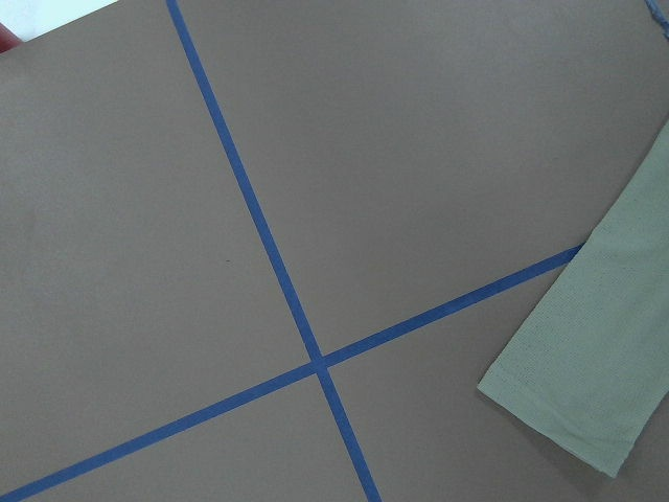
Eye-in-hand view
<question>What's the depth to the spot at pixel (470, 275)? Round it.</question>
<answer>41 cm</answer>
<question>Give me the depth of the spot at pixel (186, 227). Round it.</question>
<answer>43 cm</answer>
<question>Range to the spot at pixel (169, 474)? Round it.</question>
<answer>40 cm</answer>
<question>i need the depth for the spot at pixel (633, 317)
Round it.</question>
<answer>39 cm</answer>
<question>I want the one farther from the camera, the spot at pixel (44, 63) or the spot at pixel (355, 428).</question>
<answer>The spot at pixel (44, 63)</answer>
